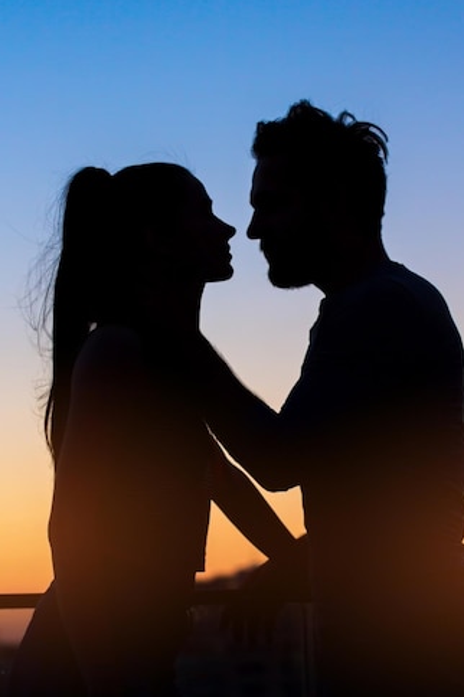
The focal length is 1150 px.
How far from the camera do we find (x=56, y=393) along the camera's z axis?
218cm

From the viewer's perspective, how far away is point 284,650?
3.13 meters

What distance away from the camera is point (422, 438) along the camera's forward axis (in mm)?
1972

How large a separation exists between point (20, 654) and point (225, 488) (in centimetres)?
60

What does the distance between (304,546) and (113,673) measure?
0.78 m

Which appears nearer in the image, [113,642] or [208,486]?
[113,642]

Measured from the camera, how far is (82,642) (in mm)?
1829

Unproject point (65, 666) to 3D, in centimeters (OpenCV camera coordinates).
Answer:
(-30, 57, 207)

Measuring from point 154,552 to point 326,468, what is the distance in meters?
0.34

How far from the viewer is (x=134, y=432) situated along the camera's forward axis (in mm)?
2016

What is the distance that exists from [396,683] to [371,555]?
0.21 m

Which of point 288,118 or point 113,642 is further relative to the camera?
point 288,118

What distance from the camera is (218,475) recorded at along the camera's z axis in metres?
2.50

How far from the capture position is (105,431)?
1.96 meters

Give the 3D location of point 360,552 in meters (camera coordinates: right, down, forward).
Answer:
(0.21, 0.34, 1.91)

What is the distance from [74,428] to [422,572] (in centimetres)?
63

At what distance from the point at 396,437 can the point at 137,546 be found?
49cm

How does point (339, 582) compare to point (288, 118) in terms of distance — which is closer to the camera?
point (339, 582)

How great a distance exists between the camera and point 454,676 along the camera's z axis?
6.21ft

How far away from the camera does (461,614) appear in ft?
6.22

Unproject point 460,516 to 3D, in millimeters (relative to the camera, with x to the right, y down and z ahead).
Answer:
(396, 291, 1982)
